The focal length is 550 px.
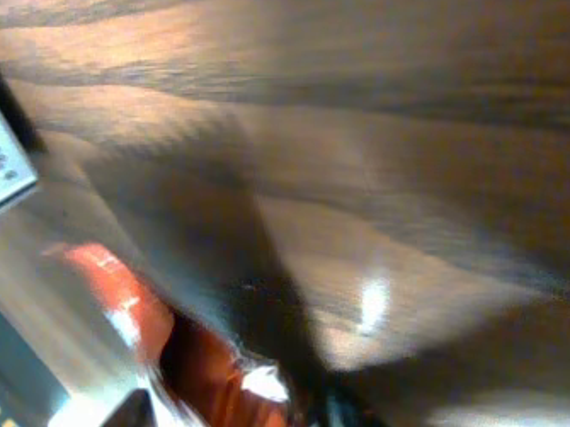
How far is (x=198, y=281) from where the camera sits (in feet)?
0.310

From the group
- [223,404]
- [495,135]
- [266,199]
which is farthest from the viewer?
[223,404]

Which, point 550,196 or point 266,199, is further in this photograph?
point 266,199

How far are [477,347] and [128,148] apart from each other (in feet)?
0.176

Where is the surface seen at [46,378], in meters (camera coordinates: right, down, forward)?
(-0.204, 0.141, 0.454)

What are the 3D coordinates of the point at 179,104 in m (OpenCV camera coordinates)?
(-0.012, -0.012, 0.063)

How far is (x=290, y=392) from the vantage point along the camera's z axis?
0.317ft

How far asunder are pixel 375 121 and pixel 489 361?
2.8 cm

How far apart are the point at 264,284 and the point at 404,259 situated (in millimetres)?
28

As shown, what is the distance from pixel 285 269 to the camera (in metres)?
0.071

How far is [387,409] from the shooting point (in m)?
0.078

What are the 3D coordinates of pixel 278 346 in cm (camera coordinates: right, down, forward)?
(-0.1, 2.1, 8.9)

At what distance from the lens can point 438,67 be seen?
0.039 meters

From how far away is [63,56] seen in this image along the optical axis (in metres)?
0.075

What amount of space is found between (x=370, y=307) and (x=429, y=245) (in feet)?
0.051

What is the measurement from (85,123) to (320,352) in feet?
0.164

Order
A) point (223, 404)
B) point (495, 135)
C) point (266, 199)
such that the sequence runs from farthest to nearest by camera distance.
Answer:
point (223, 404) > point (266, 199) > point (495, 135)

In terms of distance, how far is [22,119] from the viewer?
0.103 m

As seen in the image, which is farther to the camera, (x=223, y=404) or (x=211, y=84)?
(x=223, y=404)

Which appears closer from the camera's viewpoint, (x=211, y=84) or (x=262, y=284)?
(x=211, y=84)

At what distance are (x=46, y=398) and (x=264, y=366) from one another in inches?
17.03

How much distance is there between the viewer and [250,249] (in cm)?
7.4

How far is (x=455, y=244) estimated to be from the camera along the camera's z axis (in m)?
0.049
